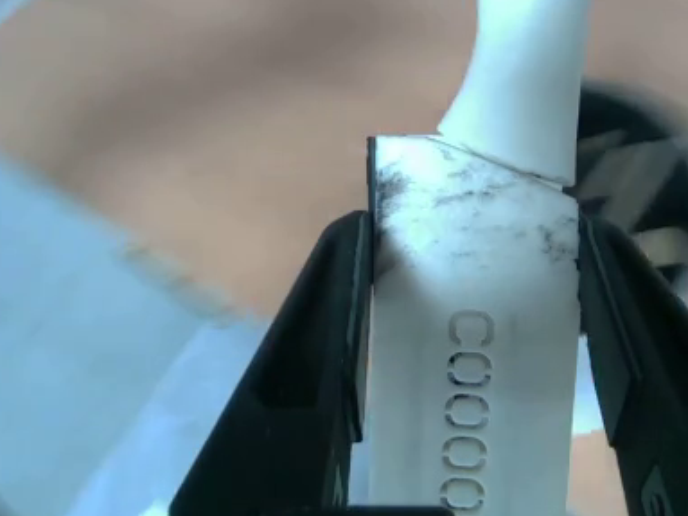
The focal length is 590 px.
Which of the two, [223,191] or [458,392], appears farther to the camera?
[223,191]

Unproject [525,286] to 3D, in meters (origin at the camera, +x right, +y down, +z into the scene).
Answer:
(0.039, 0.006, 0.123)

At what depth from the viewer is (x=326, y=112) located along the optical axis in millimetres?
658

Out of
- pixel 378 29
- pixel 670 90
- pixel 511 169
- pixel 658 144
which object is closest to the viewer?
pixel 511 169

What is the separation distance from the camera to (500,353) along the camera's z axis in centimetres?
12.6

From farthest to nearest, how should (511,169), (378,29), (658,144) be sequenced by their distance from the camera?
(378,29)
(658,144)
(511,169)

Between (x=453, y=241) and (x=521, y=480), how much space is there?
2.24 inches

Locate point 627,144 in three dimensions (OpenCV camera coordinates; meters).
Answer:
(0.145, -0.058, 0.281)

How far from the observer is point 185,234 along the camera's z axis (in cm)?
63.6

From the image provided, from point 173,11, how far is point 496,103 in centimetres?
85.9

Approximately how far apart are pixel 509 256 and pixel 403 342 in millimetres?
30

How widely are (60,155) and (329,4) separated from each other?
38.8 cm

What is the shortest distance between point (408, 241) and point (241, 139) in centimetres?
58.5

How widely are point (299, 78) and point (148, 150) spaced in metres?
0.198

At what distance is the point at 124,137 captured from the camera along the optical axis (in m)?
0.758

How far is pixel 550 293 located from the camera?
0.123 meters

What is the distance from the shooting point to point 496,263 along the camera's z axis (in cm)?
12.4

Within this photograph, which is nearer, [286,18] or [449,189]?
[449,189]

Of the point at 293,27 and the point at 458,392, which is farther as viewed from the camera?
the point at 293,27

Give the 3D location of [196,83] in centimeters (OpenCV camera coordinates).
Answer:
(-18.1, -22.0, 76.5)

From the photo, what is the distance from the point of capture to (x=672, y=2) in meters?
0.569

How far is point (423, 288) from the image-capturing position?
0.126m

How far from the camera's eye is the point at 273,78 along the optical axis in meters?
0.718
